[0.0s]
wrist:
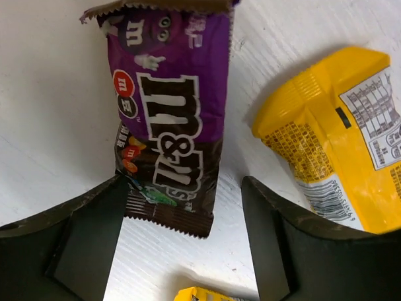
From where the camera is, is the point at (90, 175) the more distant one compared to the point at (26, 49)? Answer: Yes.
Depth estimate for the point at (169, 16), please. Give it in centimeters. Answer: About 8.1 cm.
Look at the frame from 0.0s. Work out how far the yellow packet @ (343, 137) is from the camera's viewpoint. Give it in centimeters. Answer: About 11.4 cm.
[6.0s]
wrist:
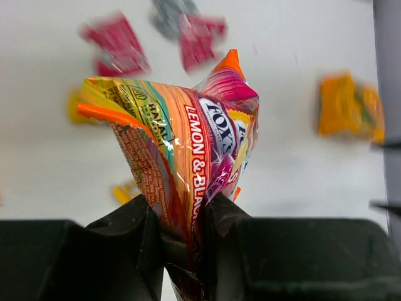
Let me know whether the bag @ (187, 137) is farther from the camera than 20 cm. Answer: No.
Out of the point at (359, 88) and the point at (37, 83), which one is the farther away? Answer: The point at (359, 88).
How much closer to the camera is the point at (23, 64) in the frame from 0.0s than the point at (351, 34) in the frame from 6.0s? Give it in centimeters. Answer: 49.0 cm.
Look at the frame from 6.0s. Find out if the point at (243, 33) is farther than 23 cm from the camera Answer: Yes.
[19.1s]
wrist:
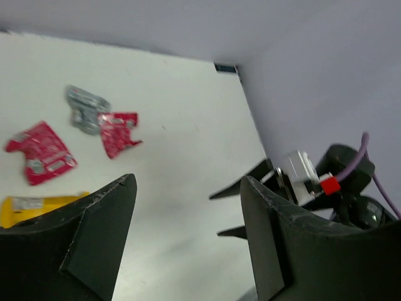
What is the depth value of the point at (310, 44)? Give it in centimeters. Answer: About 76.3 cm.
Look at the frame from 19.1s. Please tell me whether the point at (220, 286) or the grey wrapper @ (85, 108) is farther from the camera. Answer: The point at (220, 286).
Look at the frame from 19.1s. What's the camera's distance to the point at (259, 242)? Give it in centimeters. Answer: About 10.6 cm.
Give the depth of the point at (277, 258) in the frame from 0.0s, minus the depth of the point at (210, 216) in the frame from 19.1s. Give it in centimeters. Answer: -57.2 cm.
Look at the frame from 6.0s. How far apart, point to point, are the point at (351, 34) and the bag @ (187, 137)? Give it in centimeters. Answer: About 71.4 cm.
